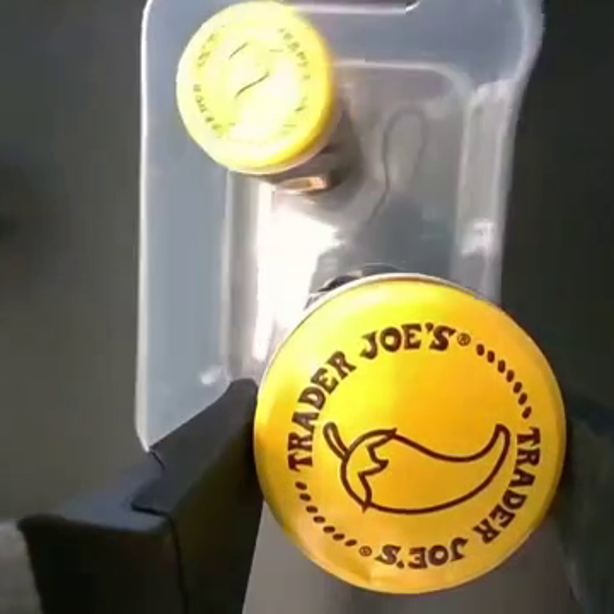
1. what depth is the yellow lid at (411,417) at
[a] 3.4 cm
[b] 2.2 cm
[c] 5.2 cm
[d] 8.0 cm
[d]
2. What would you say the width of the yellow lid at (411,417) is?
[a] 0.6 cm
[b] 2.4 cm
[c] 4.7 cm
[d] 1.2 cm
[c]
